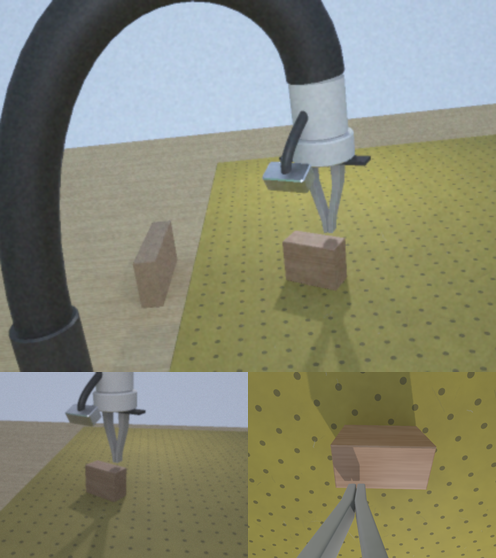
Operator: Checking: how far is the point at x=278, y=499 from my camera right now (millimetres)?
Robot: about 222 mm
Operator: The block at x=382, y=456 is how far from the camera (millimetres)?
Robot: about 116 mm
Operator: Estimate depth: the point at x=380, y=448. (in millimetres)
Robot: about 112 mm
